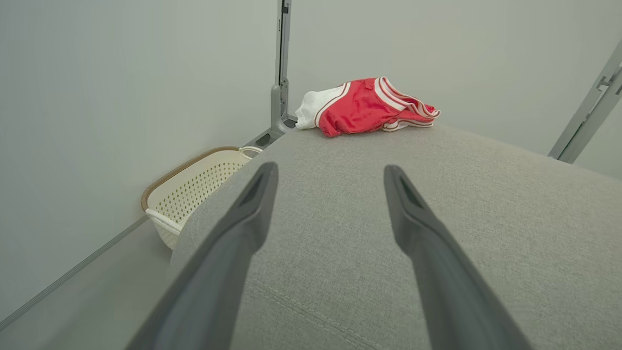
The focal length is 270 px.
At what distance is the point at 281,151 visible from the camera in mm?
435

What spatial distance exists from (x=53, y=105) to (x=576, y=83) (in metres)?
1.178

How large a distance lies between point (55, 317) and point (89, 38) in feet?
1.621

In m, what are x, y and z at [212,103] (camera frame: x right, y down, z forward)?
(-0.268, -0.195, 0.722)

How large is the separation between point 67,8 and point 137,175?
33.0 centimetres

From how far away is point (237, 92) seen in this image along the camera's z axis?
79.7 cm

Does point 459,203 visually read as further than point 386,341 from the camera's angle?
Yes

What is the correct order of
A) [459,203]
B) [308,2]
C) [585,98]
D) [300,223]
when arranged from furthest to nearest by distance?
[308,2]
[585,98]
[459,203]
[300,223]

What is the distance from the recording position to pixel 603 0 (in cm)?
55.3

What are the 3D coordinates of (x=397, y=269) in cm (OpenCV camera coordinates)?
(8.9, 9.7, 27.5)

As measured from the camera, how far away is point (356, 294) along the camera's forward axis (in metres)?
0.260

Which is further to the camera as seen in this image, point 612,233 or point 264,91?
point 264,91

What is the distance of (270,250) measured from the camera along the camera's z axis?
11.45 inches

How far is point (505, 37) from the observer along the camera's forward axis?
68.8 centimetres

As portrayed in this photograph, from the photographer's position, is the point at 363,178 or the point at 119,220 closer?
the point at 363,178

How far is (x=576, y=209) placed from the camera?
0.350 metres

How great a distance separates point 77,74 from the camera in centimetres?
42.5

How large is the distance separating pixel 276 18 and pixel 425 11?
0.465 metres

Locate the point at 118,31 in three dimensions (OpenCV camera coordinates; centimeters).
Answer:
(-34.1, -25.4, 45.4)

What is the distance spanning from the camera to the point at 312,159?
40.6 centimetres

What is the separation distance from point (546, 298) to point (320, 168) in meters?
0.292

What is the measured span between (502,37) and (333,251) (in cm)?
80.9

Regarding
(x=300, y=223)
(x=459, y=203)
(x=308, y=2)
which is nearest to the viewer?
(x=300, y=223)
